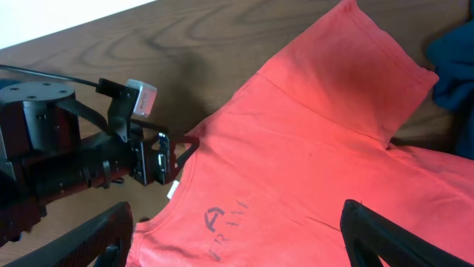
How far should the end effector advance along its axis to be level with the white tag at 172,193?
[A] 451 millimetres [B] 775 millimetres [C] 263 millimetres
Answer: [C] 263 millimetres
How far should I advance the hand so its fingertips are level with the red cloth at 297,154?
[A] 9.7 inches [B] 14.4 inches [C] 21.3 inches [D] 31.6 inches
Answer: [A] 9.7 inches
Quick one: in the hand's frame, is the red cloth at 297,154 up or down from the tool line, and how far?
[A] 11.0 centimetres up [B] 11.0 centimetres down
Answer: [B] 11.0 centimetres down
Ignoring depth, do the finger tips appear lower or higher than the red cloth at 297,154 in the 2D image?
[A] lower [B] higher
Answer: [A] lower
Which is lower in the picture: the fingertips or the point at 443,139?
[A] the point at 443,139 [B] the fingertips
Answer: [B] the fingertips
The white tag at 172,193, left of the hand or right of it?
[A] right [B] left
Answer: [B] left
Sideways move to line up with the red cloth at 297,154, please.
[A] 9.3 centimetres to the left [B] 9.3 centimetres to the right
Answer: [B] 9.3 centimetres to the right
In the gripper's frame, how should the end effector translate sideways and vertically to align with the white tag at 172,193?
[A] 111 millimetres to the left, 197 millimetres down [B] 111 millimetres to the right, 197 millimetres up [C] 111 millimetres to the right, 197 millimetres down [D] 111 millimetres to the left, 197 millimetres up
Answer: [A] 111 millimetres to the left, 197 millimetres down
